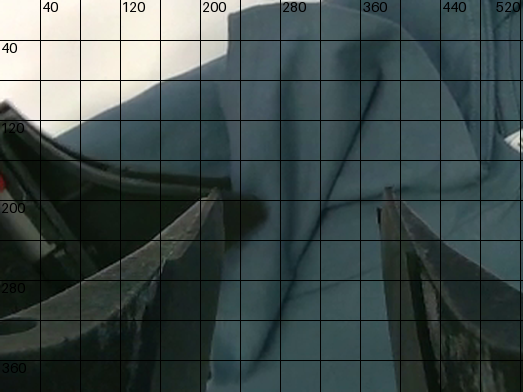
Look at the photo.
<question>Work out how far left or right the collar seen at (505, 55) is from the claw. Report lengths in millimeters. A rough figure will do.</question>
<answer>right 93 mm</answer>
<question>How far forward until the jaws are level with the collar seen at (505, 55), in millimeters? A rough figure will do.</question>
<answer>133 mm</answer>
